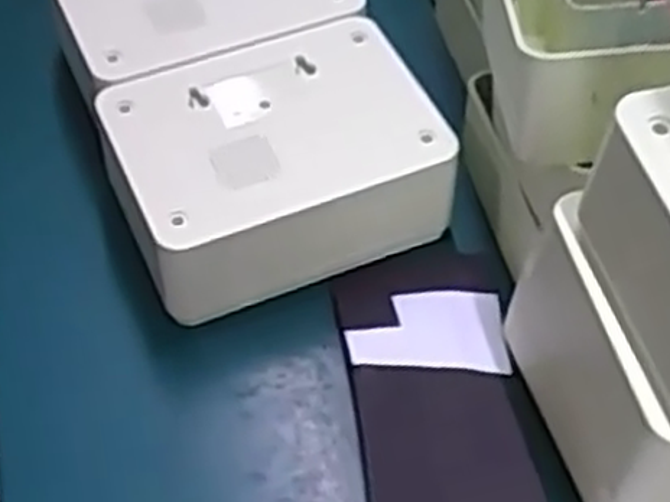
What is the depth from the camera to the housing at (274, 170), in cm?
48.9
